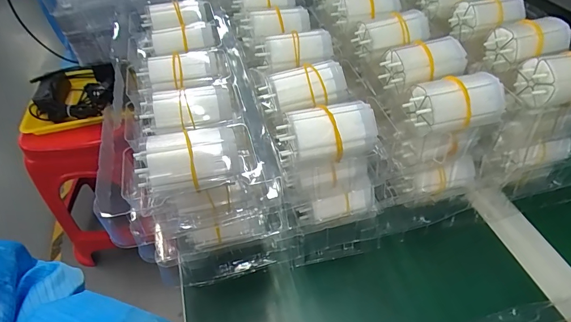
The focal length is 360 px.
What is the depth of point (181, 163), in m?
0.21
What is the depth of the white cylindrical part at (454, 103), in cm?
25.5
